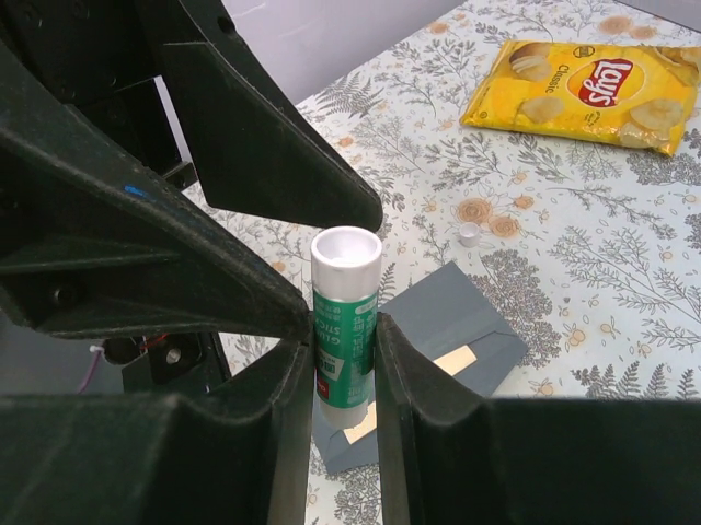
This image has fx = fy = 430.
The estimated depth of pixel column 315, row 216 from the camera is 15.3cm.
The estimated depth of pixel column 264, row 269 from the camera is 10.4cm.
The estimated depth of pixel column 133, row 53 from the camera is 14.0cm.
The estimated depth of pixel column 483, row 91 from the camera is 56.5cm.
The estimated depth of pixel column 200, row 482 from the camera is 4.4cm.
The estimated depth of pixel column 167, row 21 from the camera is 13.3cm.
